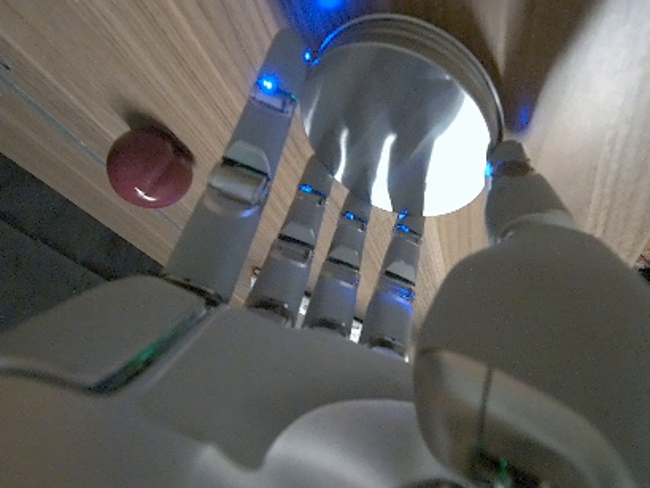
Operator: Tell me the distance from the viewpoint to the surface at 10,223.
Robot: Roughly 26 inches from the viewpoint.
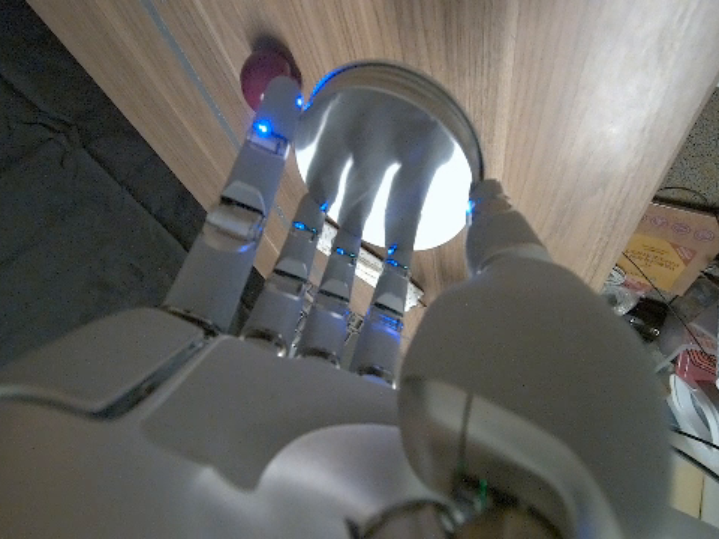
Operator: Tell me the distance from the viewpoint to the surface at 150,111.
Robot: Roughly 21 inches from the viewpoint.
